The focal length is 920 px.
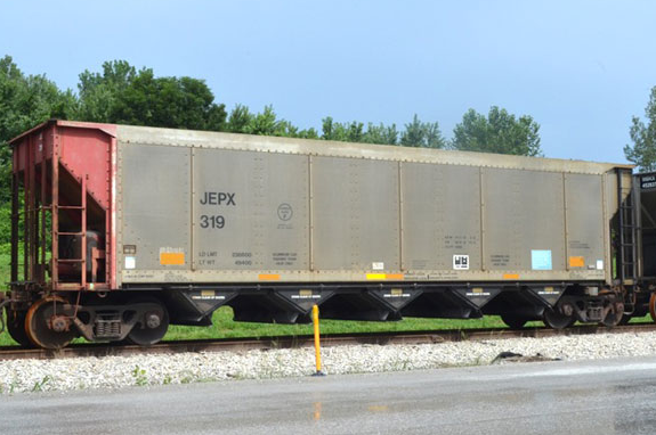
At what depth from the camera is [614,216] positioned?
855 inches

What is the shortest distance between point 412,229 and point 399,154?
4.90 feet

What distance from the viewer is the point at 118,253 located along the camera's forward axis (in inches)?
597

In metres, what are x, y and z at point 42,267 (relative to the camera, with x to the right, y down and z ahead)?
(-4.82, 0.84, 15.53)

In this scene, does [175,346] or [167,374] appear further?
[175,346]

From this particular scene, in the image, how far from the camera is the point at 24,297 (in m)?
15.5

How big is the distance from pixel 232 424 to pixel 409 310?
11864 millimetres

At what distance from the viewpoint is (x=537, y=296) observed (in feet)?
64.6

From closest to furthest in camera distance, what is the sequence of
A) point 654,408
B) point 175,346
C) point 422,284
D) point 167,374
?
point 654,408, point 167,374, point 175,346, point 422,284

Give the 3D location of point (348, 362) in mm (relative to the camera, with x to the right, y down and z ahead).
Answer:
(307, 2182, 13890)

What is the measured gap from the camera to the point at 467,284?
1875 centimetres

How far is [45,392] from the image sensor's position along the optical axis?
10.4 meters

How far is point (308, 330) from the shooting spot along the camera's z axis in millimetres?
22822

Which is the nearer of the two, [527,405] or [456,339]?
[527,405]

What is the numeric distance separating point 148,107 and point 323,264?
35215 millimetres

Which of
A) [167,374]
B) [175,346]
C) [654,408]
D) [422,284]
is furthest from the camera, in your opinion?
[422,284]

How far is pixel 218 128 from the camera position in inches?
2019

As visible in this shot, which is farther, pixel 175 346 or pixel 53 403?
pixel 175 346

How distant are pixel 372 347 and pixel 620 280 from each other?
7748 mm

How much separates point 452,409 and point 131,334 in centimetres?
846

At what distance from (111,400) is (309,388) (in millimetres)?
2171

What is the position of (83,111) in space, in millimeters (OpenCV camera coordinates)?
(-14157, -6186, 53270)

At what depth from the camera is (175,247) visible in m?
15.7
